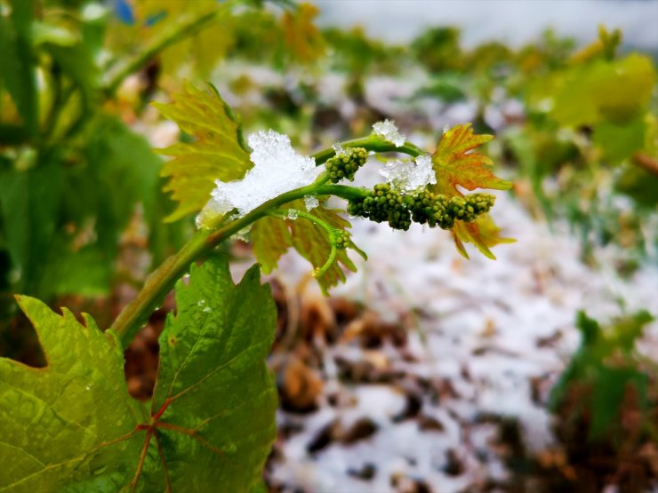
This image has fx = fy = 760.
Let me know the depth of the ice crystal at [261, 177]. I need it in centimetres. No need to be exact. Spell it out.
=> twenty centimetres
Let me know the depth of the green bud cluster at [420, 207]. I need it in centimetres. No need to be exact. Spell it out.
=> eighteen centimetres
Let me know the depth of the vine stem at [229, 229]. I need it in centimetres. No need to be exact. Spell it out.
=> nineteen centimetres
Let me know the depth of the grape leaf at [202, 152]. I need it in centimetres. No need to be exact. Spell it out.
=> twenty-one centimetres
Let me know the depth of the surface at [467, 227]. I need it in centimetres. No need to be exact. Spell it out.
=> nineteen centimetres
